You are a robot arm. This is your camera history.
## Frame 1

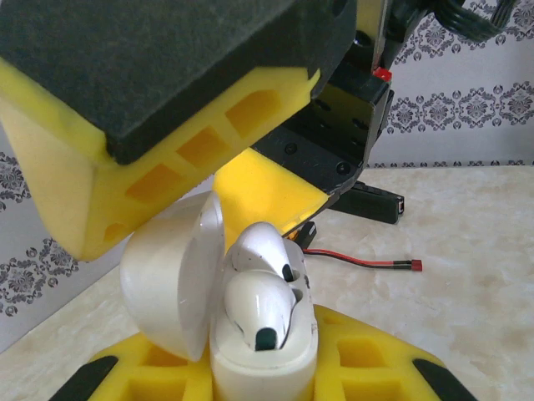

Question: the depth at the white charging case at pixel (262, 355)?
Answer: Looking through the camera, the white charging case at pixel (262, 355) is about 5.5 cm away.

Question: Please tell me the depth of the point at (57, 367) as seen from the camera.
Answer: From the lens, the point at (57, 367) is about 38.8 cm away.

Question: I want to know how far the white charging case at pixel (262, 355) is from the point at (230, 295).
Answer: distance from the white charging case at pixel (262, 355) to the point at (230, 295) is roughly 1.3 cm

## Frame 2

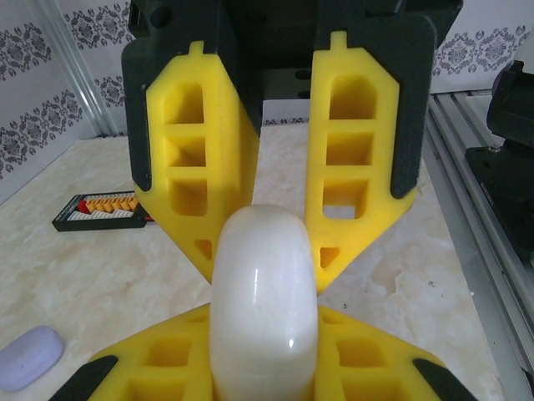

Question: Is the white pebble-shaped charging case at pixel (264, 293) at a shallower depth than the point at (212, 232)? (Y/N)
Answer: Y

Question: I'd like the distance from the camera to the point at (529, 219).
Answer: The distance from the camera to the point at (529, 219) comes out to 34.6 cm.

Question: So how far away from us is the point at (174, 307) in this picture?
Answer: The distance from the camera to the point at (174, 307) comes out to 34.5 cm.

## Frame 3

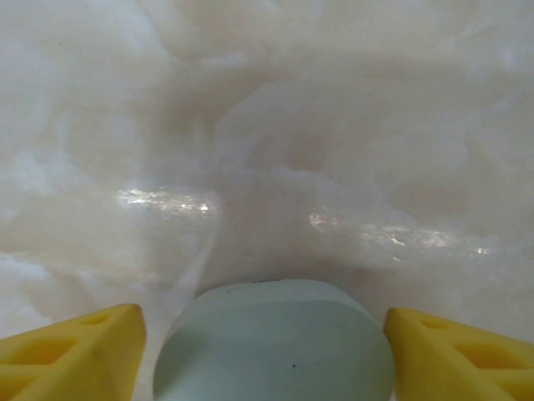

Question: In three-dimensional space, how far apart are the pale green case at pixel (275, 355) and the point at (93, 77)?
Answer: In the real scene, the pale green case at pixel (275, 355) and the point at (93, 77) are separated by 9.1 cm, point to point.

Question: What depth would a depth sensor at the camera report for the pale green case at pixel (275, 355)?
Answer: The camera is separated from the pale green case at pixel (275, 355) by 7.3 cm.

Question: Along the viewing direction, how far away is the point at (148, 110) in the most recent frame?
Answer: The point at (148, 110) in the most recent frame is at a depth of 9.7 cm.

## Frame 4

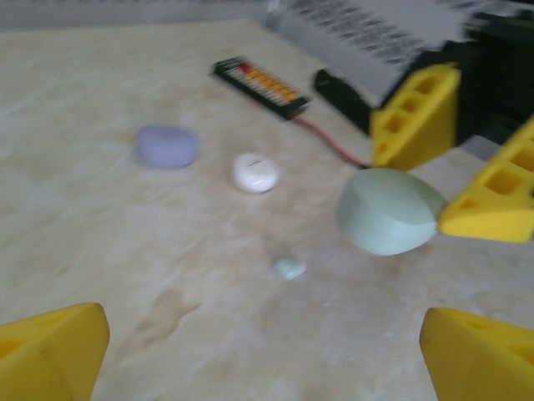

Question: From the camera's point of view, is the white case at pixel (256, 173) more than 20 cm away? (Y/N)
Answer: Y

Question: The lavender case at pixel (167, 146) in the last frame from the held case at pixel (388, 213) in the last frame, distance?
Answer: The direct distance between the lavender case at pixel (167, 146) in the last frame and the held case at pixel (388, 213) in the last frame works out to 23.2 cm.

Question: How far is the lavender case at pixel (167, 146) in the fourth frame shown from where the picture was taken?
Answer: The lavender case at pixel (167, 146) in the fourth frame shown has a depth from the camera of 31.1 cm.

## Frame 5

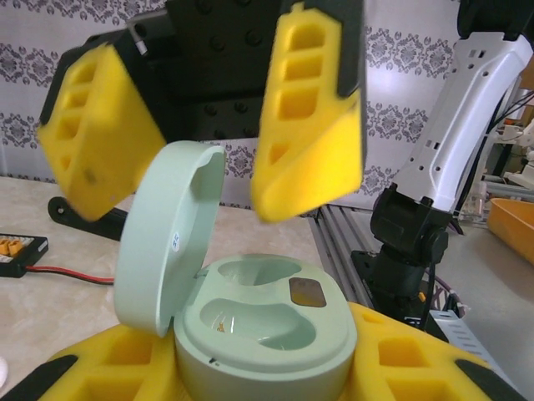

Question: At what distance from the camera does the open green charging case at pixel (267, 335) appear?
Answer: The estimated depth of the open green charging case at pixel (267, 335) from the camera is 7.8 cm.

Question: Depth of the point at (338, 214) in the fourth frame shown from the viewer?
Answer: The depth at the point at (338, 214) in the fourth frame shown is 15.6 cm.

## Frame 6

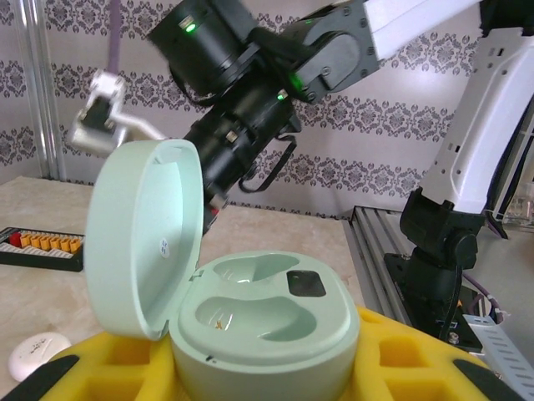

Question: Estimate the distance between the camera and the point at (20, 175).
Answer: The z-distance from the camera to the point at (20, 175) is 71.9 cm.

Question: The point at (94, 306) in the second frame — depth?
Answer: Relative to the camera, the point at (94, 306) in the second frame sits at a depth of 36.4 cm.

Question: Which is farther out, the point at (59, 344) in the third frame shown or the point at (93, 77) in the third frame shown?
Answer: Of the point at (59, 344) in the third frame shown and the point at (93, 77) in the third frame shown, the more remote from the camera is the point at (93, 77) in the third frame shown.

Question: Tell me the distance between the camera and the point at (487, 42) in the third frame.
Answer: The point at (487, 42) in the third frame is at a depth of 10.1 cm.

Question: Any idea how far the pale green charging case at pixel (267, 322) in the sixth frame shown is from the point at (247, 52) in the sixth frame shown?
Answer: Measured in 3D, the distance from the pale green charging case at pixel (267, 322) in the sixth frame shown to the point at (247, 52) in the sixth frame shown is 22.4 cm.

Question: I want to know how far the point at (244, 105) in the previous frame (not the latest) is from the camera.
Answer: Measured from the camera, the point at (244, 105) in the previous frame (not the latest) is 15.4 cm away.

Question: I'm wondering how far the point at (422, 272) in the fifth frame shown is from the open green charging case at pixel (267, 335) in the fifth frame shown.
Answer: distance from the open green charging case at pixel (267, 335) in the fifth frame shown to the point at (422, 272) in the fifth frame shown is roughly 41.2 cm

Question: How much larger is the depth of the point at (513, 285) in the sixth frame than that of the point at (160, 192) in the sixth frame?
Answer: The depth gap between the point at (160, 192) in the sixth frame and the farther point at (513, 285) in the sixth frame is 43.6 cm.

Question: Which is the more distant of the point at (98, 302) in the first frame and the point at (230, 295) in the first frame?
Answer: Ranking the point at (98, 302) in the first frame and the point at (230, 295) in the first frame by depth, the farther comes out as the point at (98, 302) in the first frame.

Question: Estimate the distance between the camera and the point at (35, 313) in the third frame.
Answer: The depth of the point at (35, 313) in the third frame is 10.0 cm.

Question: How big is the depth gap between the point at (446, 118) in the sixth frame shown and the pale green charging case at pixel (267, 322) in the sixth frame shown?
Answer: Subtracting the depth of the pale green charging case at pixel (267, 322) in the sixth frame shown from that of the point at (446, 118) in the sixth frame shown gives 59.9 cm.

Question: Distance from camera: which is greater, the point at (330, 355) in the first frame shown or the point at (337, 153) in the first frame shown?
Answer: Of the point at (330, 355) in the first frame shown and the point at (337, 153) in the first frame shown, the camera is farther from the point at (337, 153) in the first frame shown.

